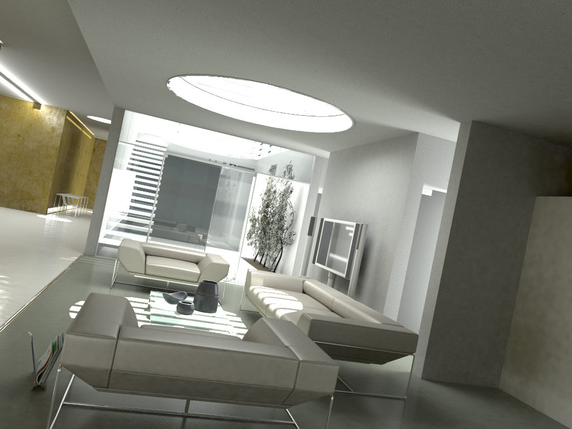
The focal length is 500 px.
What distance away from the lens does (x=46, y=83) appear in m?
11.4

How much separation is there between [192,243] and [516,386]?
6046 millimetres

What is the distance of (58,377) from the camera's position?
2.43 m

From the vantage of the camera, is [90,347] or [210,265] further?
[210,265]

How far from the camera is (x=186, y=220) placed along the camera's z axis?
9.27 m

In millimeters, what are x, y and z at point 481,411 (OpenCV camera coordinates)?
(1722, 1741, 4368)

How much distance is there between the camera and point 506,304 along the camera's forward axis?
5291mm

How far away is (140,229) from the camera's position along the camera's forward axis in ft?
29.9

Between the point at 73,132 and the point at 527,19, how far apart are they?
55.3 feet

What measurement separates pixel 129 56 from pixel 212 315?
2.88 metres

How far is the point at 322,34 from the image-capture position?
3.62 meters

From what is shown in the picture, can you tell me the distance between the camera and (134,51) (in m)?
5.06

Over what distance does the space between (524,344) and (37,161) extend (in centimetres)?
1447

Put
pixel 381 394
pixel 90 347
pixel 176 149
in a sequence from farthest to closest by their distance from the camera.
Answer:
pixel 176 149, pixel 381 394, pixel 90 347

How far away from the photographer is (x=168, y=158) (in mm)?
9142

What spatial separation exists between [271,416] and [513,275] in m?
3.28

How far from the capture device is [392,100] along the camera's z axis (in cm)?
496

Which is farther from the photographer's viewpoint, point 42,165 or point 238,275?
point 42,165

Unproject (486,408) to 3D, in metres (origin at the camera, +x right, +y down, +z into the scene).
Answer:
(1.83, 1.76, 4.52)

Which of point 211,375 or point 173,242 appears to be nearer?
point 211,375

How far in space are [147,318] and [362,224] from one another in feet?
9.33

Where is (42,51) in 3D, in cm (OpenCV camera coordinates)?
(-411, -276, 837)

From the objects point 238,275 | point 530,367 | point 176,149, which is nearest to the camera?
point 530,367
